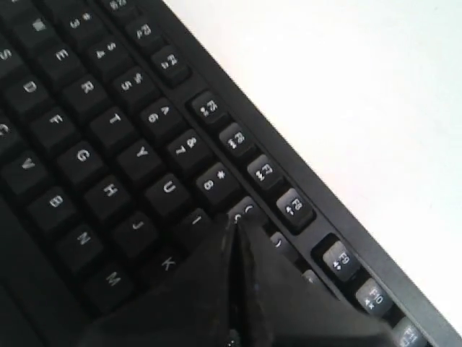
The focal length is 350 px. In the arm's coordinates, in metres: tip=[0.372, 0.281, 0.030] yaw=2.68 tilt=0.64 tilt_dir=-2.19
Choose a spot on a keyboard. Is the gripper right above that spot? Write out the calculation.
Keyboard: at (132, 142)
Where the gripper would land: (225, 259)
Offset right in the image ~ -0.041 m
Offset up in the image ~ 0.048 m
Image right, in the arm's axes = (cos(yaw), sin(yaw)) = (cos(2.68), sin(2.68)) = (-0.895, 0.445)
Image up, in the arm's axes = (-sin(yaw), cos(yaw)) = (-0.445, -0.895)
Move = offset right * image right + offset up * image up = -0.041 * (-0.895, 0.445) + 0.048 * (-0.445, -0.895) = (0.015, -0.061) m
New position = tip + move = (0.372, 0.281) + (0.015, -0.061) = (0.387, 0.220) m
Distance to move = sqrt(0.015**2 + (-0.061)**2) = 0.063 m
Lined up (within 0.02 m)? 0.063 >= 0.02, so no
